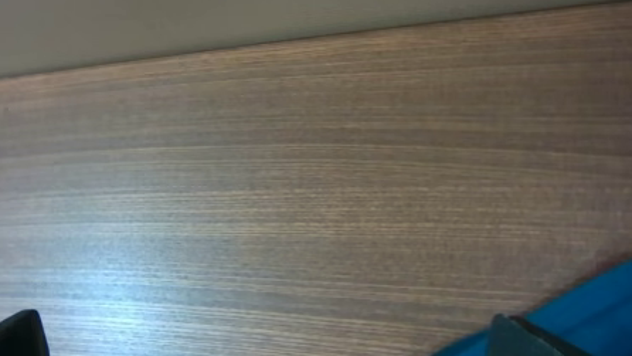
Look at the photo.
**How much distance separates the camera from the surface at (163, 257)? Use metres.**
0.36 metres

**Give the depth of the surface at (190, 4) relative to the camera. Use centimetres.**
37 centimetres

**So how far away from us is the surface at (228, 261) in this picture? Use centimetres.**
35 centimetres

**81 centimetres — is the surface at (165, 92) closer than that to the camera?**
yes

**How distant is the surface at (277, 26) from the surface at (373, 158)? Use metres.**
0.15 metres

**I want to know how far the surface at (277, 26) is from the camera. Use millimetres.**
397 millimetres

